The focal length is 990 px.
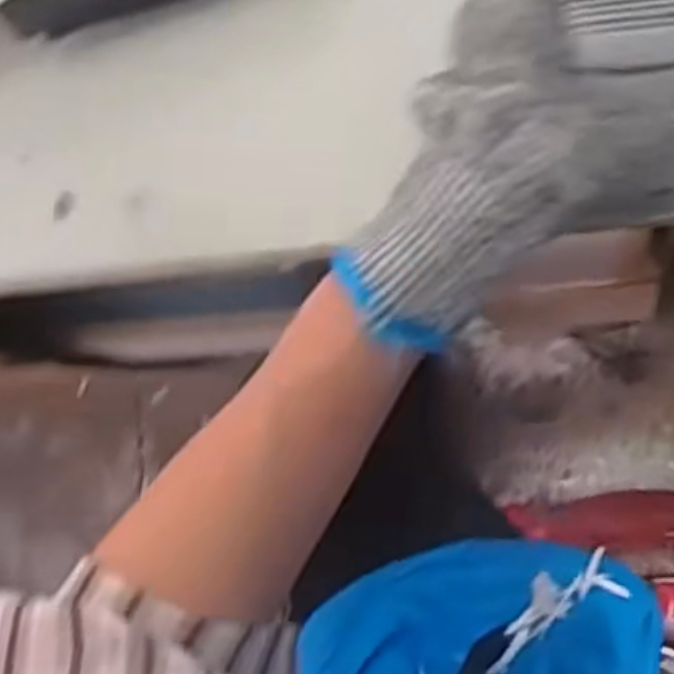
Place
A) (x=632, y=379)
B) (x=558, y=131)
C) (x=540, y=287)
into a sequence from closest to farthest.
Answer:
(x=558, y=131) → (x=540, y=287) → (x=632, y=379)

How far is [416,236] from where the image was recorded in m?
0.316

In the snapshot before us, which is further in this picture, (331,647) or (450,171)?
(331,647)

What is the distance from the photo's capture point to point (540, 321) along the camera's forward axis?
1.102 metres

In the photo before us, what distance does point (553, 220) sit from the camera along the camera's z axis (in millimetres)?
309

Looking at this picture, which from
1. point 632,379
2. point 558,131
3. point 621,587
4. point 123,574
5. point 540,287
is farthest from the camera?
point 632,379

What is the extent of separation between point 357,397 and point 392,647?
24.6 centimetres

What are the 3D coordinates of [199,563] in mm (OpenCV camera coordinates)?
(-47, 79, 348)

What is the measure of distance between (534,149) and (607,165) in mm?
23

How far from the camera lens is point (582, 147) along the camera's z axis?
0.299m

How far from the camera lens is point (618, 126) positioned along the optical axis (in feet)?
0.978

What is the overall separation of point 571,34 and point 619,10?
0.050 feet

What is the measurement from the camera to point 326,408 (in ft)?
1.103

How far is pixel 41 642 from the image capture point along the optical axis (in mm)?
332

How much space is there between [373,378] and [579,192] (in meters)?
0.091

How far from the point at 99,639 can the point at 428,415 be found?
2.678ft

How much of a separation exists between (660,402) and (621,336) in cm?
9.3

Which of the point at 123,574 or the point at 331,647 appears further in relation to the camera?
the point at 331,647

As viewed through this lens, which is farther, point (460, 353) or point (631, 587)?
point (460, 353)

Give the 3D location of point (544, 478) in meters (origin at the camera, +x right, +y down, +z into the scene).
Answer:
(0.230, 0.156, 1.075)

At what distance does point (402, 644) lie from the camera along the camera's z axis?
20.99 inches

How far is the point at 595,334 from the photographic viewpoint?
1.080 meters

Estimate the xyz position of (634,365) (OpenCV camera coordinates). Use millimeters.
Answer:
(316, 29, 1025)
